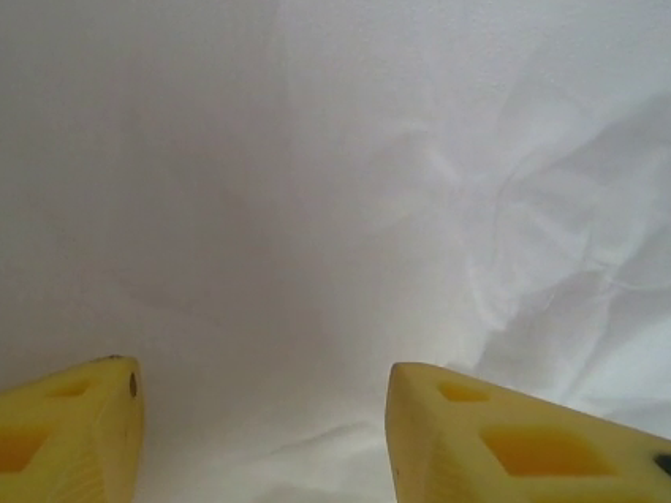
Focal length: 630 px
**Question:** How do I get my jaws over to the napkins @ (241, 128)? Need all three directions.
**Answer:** left: 0.2 in, up: 1.3 in and forward: 1.0 in

